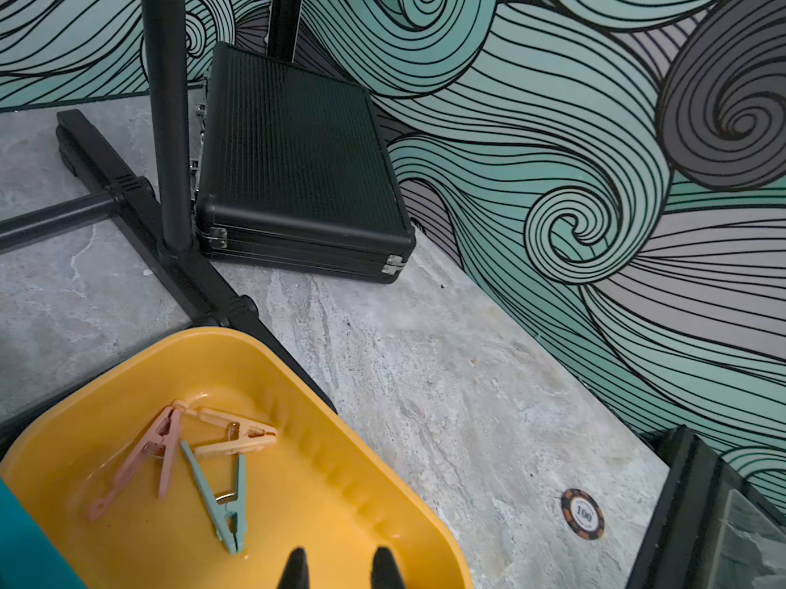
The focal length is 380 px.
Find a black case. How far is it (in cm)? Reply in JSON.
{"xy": [300, 203], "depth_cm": 35.4}
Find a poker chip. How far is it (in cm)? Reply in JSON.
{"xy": [584, 517], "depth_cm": 33.8}
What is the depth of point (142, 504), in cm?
24.5
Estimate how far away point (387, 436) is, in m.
0.328
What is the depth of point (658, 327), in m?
0.417
